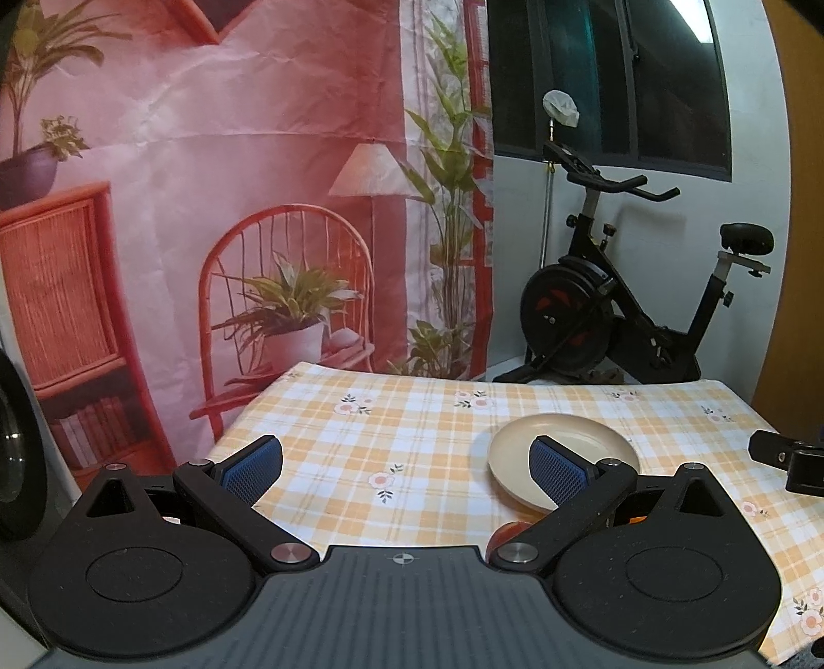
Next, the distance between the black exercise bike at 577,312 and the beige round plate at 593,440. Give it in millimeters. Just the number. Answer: 1076
